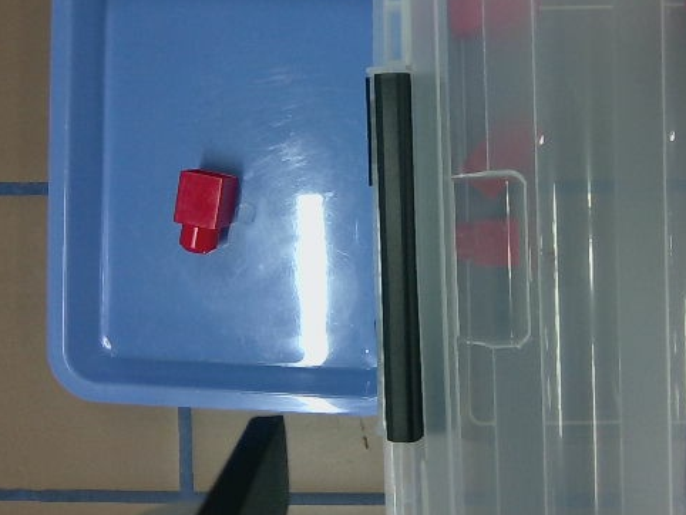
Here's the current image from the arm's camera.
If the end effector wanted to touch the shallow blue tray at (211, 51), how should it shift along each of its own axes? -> 17.7 cm to the left / 12.1 cm up / 33.8 cm forward.
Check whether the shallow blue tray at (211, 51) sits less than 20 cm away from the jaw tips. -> No.
